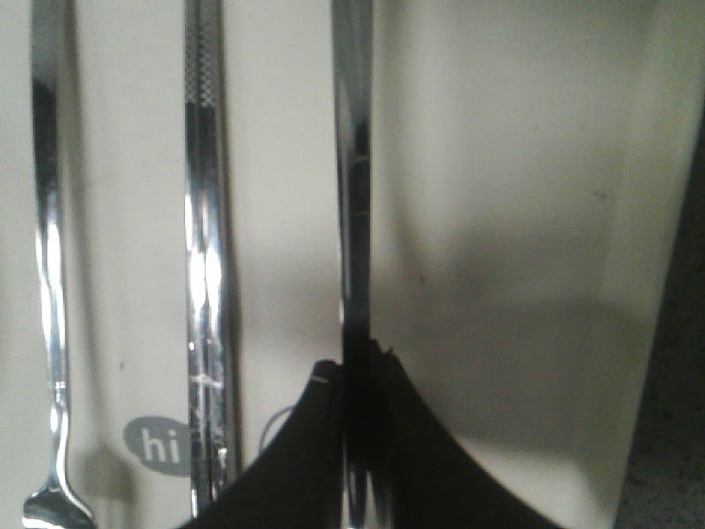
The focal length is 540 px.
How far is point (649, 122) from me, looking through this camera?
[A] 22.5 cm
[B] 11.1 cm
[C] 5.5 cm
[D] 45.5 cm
[B]
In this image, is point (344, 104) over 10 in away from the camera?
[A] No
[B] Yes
[A]
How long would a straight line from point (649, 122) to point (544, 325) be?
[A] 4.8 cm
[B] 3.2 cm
[A]
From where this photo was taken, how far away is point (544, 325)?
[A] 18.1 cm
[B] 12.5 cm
[B]
